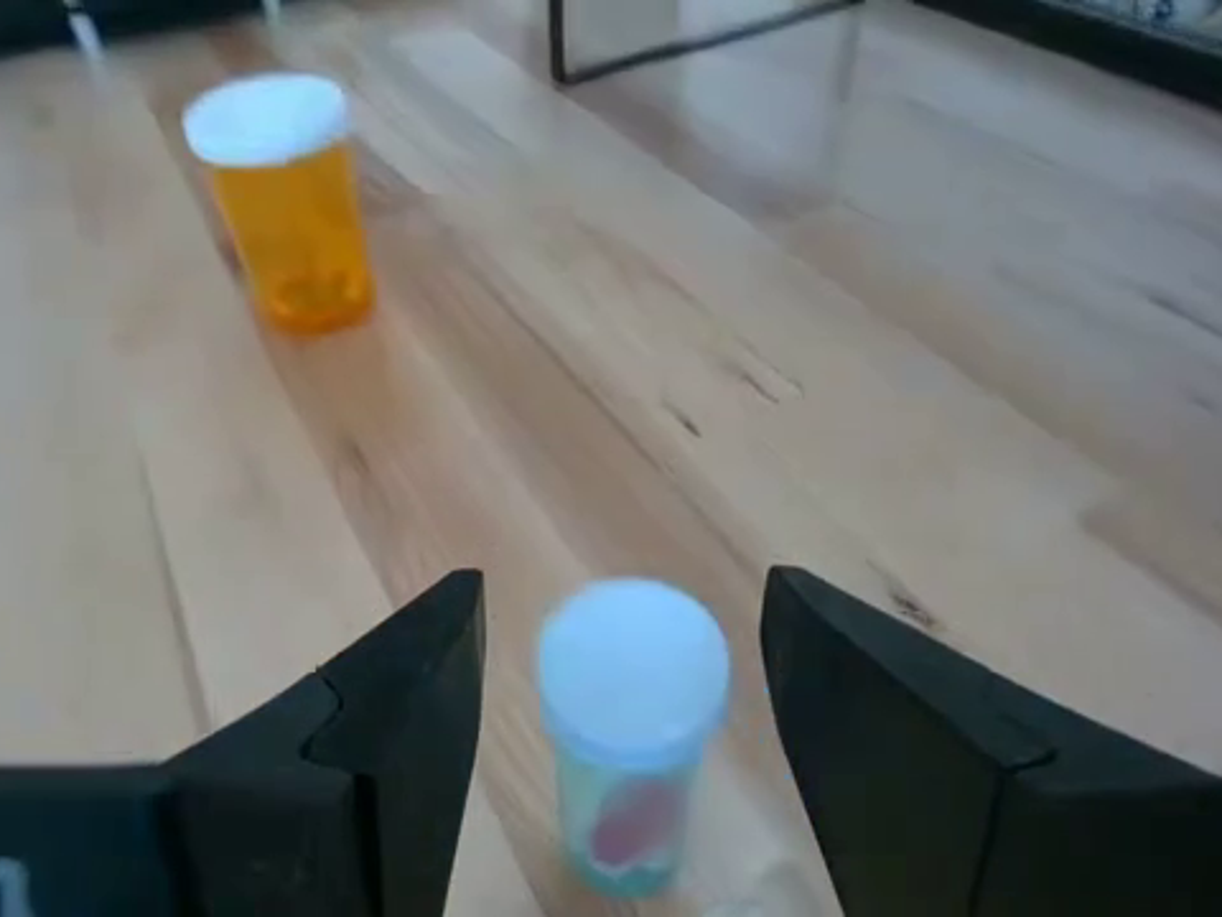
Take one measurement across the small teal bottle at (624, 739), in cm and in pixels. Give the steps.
Actual span ≈ 2.0 cm
Opposite edges: (551, 739), (709, 739)
Apparent span = 709 - 551 = 158 px
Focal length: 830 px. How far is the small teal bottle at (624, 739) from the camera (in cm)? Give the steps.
Depth = focal length * actual span / apparent span = 830 * 2.0 / 158 = 10.5 cm
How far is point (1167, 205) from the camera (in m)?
0.301
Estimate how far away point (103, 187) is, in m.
0.351
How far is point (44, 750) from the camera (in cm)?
17.1
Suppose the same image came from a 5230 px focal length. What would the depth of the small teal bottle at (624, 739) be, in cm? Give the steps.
Depth = focal length * actual span / apparent span = 5230 * 2.0 / 158 = 66.2 cm
